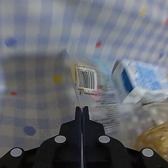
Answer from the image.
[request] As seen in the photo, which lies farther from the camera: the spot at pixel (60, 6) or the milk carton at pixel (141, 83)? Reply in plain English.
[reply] The milk carton at pixel (141, 83) is farther.
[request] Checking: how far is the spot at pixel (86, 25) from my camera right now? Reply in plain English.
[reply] 17.6 centimeters, roughly.
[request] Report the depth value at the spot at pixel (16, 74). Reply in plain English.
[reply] Maybe 19.2 centimeters.
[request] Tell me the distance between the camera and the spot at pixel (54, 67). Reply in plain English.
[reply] The spot at pixel (54, 67) sits about 21.6 centimeters away.
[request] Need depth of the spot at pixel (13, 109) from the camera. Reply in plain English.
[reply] 16.8 centimeters, roughly.
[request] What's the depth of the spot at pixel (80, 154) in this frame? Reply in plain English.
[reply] 7.3 centimeters, roughly.
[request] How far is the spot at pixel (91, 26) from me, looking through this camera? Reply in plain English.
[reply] Depth: 18.0 centimeters.
